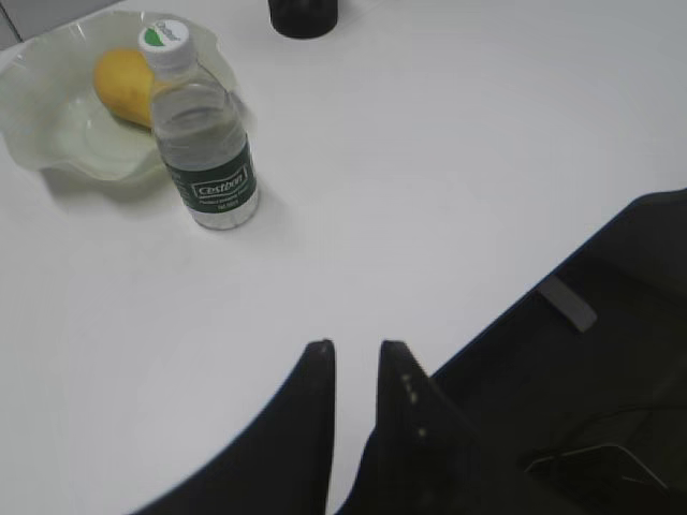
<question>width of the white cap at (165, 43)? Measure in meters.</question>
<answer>It measures about 0.028m.</answer>
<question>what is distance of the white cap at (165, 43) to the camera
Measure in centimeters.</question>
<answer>Depth: 31.2cm.</answer>
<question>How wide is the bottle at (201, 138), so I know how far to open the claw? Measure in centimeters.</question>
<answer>Around 5.9cm across.</answer>
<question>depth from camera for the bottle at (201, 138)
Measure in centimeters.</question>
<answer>36.1cm or so.</answer>
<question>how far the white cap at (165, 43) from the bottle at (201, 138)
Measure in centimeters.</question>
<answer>~6.8cm</answer>
